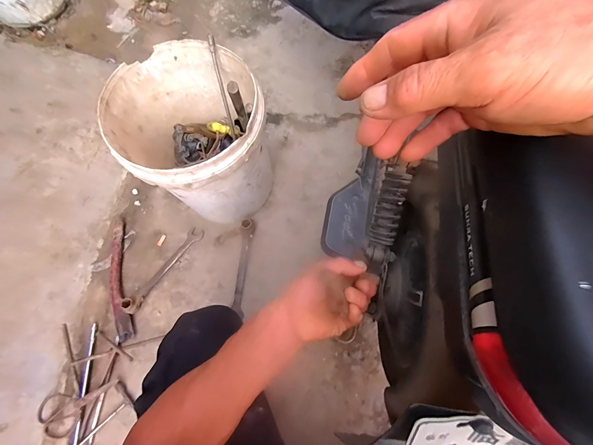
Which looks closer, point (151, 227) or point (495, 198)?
point (495, 198)

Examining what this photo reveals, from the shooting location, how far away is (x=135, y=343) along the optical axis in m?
0.733

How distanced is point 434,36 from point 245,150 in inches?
16.16

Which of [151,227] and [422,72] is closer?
[422,72]

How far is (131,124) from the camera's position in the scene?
62.9 centimetres

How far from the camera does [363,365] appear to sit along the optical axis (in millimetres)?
711

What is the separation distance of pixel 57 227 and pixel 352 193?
2.668ft

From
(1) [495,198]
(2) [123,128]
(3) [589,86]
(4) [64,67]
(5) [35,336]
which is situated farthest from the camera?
(4) [64,67]

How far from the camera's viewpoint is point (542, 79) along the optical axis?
0.114 meters

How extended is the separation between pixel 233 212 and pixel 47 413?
25.72 inches

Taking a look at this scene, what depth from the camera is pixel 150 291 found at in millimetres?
771

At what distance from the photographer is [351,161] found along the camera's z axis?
33.66 inches

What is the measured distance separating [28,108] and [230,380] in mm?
1135

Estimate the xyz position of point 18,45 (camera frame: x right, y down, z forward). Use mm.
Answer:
(-930, -593, 944)

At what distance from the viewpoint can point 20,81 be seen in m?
0.904

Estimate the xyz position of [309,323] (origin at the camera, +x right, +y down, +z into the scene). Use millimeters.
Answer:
(14, 113, 317)

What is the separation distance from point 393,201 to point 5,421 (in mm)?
993

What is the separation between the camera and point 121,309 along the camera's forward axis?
2.439 ft

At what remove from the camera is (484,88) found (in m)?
0.124

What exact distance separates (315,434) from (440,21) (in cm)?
80.6

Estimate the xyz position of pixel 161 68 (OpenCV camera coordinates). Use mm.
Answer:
(-297, -339, 620)

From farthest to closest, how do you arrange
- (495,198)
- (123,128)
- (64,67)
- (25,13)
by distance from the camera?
1. (25,13)
2. (64,67)
3. (123,128)
4. (495,198)
